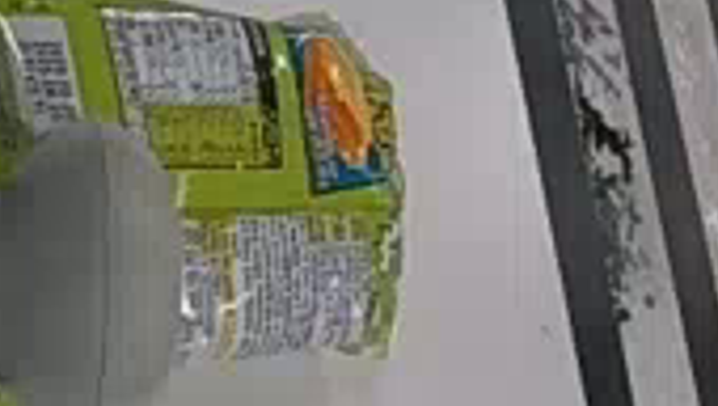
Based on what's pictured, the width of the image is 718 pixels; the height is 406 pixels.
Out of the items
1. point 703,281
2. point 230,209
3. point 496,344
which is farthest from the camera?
point 703,281

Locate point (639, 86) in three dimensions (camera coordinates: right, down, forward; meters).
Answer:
(0.849, -0.350, 2.937)

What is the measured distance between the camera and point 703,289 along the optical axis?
9.500 ft

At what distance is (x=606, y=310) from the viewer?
2368 millimetres

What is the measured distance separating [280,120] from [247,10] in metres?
0.14

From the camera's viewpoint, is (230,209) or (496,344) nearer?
(230,209)

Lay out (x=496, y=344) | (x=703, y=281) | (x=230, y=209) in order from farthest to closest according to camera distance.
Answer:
(x=703, y=281) → (x=496, y=344) → (x=230, y=209)

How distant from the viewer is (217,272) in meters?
0.31

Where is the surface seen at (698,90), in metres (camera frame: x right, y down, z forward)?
(1.164, -0.381, 3.336)

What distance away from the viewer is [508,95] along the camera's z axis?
63.9 centimetres

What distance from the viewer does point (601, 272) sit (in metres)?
2.41

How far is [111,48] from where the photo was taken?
0.30 meters

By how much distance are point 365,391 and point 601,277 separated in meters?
2.05

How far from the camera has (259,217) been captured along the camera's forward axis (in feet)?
1.08

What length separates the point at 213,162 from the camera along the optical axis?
1.038ft

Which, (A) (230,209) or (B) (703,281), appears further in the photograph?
(B) (703,281)

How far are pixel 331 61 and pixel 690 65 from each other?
322.1 centimetres

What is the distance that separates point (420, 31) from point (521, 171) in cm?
11.9

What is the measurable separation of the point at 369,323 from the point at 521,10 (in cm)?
217.5

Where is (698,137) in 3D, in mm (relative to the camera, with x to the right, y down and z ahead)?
(1127, -213, 3219)

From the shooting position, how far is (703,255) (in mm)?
2964

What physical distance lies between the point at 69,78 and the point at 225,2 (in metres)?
0.18
